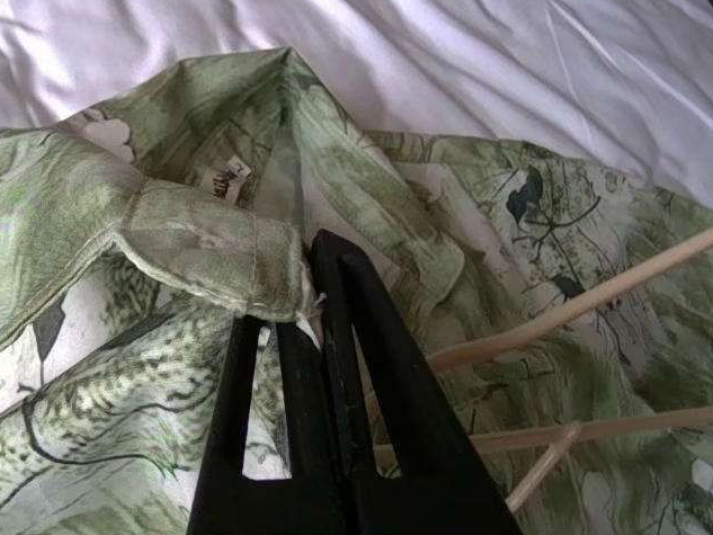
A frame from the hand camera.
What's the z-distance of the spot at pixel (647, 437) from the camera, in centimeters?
Approx. 40.4 centimeters.
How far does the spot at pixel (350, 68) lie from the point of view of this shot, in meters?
Approx. 0.455 meters.
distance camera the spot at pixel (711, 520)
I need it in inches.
Approx. 16.2 inches.
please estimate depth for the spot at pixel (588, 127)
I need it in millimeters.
Approx. 518 millimeters.
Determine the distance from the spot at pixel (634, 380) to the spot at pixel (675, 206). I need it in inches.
Approx. 5.6 inches.
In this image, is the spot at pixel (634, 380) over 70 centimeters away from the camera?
No.
